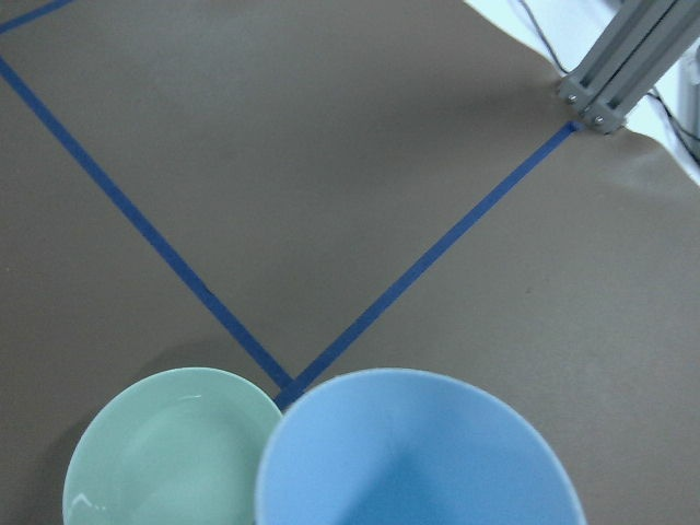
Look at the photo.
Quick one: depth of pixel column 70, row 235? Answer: Close to 0.363 meters.
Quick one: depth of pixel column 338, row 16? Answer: Close to 0.498 meters.
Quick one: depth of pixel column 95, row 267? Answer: Close to 0.355 meters.
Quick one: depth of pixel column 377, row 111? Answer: Close to 0.454 meters.
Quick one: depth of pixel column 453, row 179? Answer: Close to 0.432 meters.
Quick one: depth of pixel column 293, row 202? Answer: Close to 0.401 meters.
